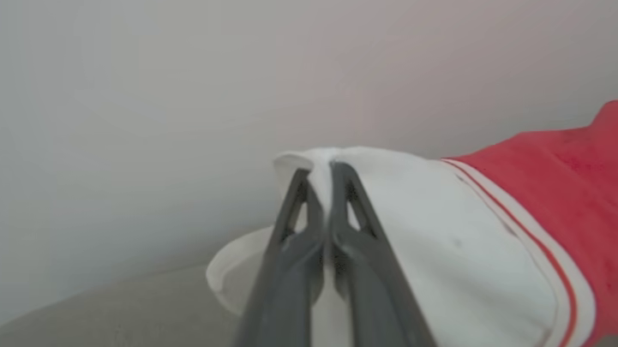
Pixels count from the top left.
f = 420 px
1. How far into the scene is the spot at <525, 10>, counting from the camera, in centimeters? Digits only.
36.0
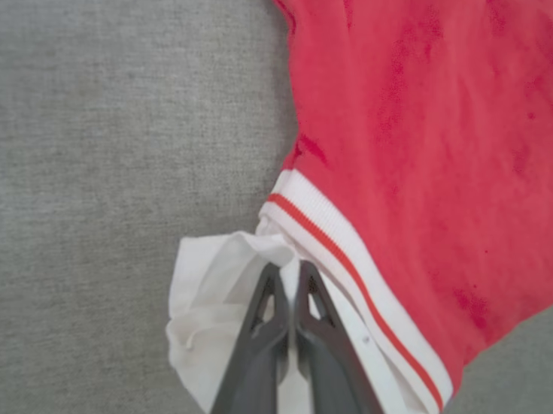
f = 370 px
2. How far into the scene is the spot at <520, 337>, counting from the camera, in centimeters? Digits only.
17.3
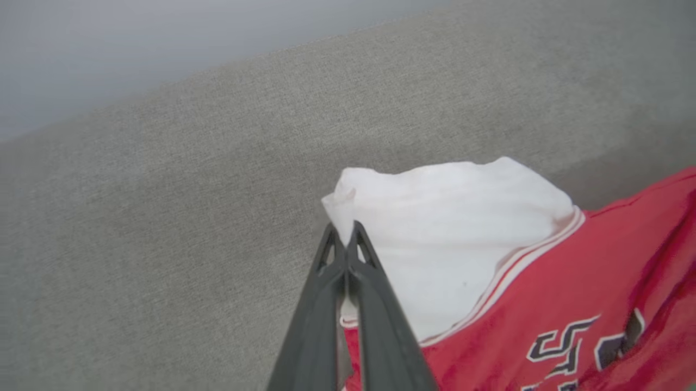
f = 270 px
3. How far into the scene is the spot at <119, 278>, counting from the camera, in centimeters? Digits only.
19.0
